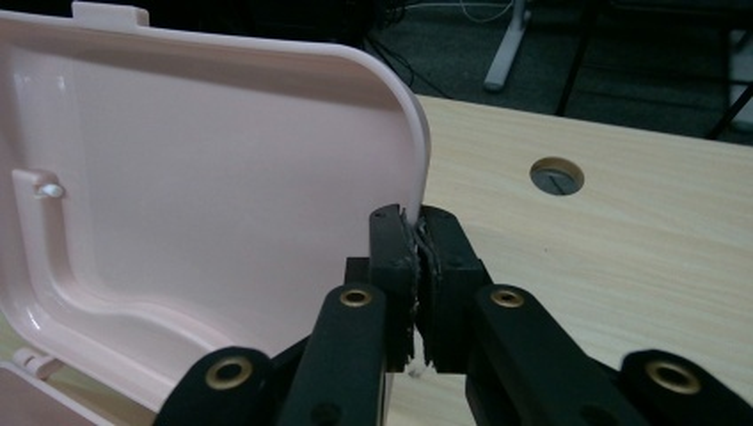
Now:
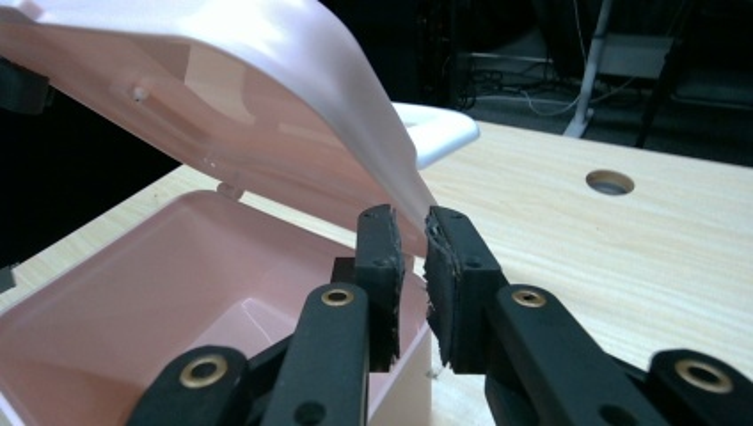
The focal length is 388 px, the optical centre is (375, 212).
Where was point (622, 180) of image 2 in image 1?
[570, 171]
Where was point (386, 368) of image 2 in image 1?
on the gripper
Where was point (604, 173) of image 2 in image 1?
[550, 161]
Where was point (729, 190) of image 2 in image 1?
[684, 175]
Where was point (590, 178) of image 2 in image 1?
[535, 172]
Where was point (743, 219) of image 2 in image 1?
[699, 217]
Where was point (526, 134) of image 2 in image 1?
[458, 108]
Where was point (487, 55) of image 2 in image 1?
out of view
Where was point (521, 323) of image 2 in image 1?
on the gripper
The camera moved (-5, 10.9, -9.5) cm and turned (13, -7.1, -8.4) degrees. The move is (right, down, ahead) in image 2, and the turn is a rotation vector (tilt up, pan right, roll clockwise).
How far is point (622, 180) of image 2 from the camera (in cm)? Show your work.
In image 1: (570, 171)
Lens distortion: small
With the camera's turn undone = (570, 171) rotated by (-13, 7.1, 8.4) degrees = (635, 295)
Parallax in y = 295 - 180 = 115 px
Pixels from centre = 295 - 212 = 83 px
Depth = (focal length * move down - pixels from centre * move ahead) / parallax = (388 * 10.9 - 83 * (-9.5)) / 115 = (4229.2 - (-788.5)) / 115 = 5017.7 / 115 = 43.6 cm
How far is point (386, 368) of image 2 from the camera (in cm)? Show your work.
In image 1: it moves with the camera, so can't triangulate
Depth ≈ 8.1 cm
